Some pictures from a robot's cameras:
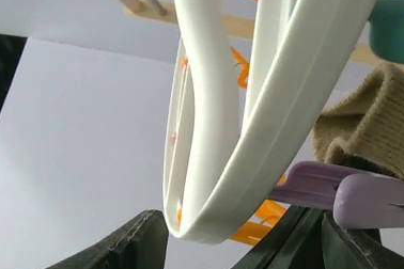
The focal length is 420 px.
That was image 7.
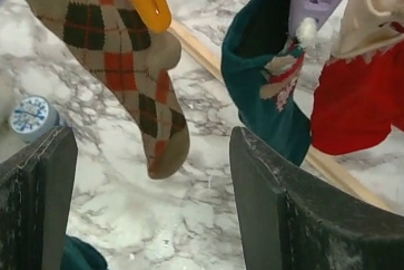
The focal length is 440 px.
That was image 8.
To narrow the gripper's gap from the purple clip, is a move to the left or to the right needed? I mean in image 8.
right
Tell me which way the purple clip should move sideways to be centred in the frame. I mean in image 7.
left
